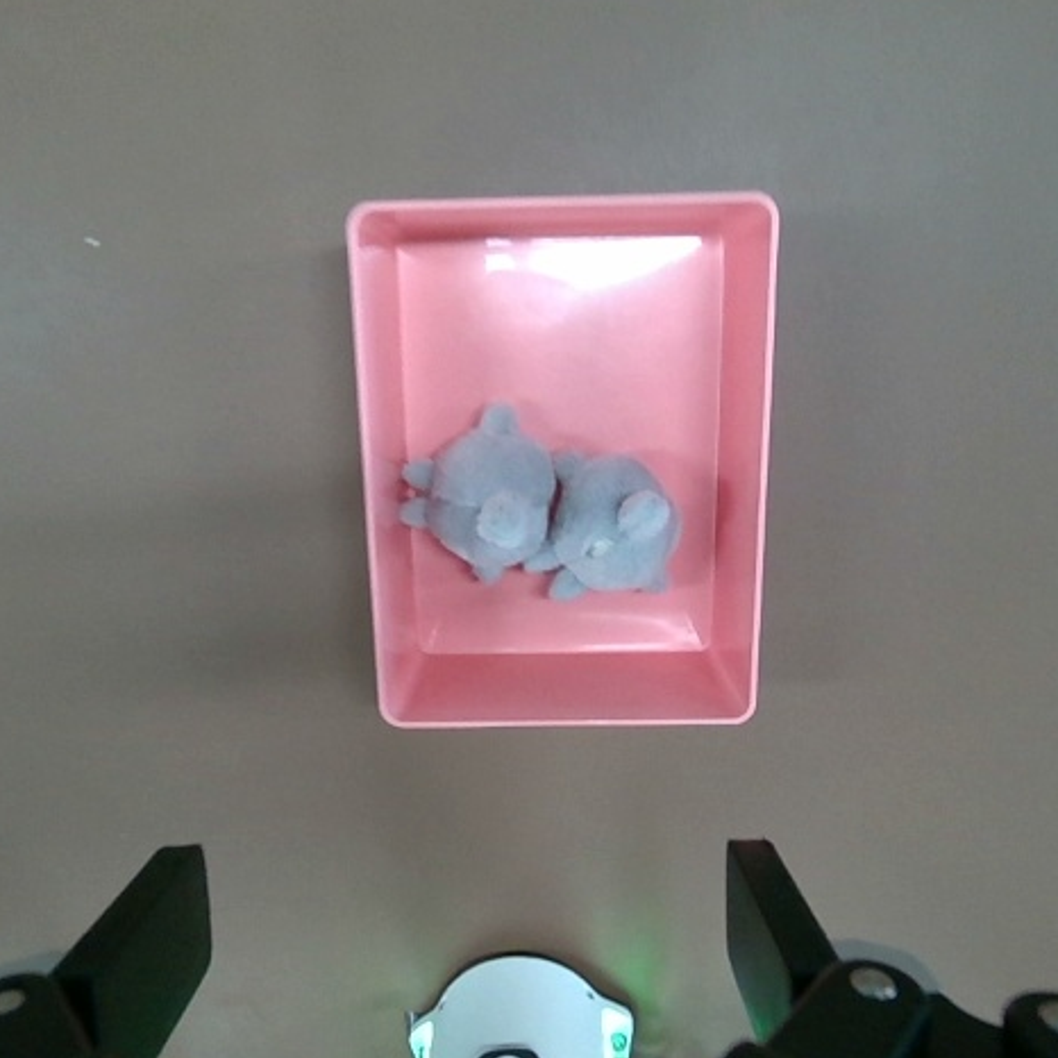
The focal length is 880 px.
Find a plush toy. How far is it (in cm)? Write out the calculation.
Position in the image: (486, 486)
Opposite edges: (436, 535), (547, 453)
Size in pixels = √((547 − 436)² + (535 − 453)²) = 138 px
Physical size ≈ 9.1 cm
Depth = focal length × physical size / size in pixels = 880 × 9.1 / 138 = 58.0 cm
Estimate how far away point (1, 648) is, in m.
0.669
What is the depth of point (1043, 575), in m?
0.633
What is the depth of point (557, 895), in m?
0.714
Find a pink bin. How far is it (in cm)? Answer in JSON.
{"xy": [614, 316], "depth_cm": 59.4}
